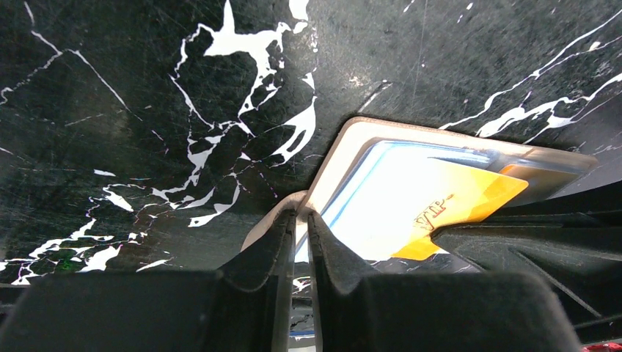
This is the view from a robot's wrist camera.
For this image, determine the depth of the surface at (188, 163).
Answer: 109 mm
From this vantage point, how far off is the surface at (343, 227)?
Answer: 158 mm
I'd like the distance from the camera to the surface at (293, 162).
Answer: 122 mm
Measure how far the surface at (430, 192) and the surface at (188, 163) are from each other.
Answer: 105 mm
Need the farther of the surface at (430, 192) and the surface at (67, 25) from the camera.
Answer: the surface at (430, 192)
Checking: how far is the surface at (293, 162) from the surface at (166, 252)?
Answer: 81 mm
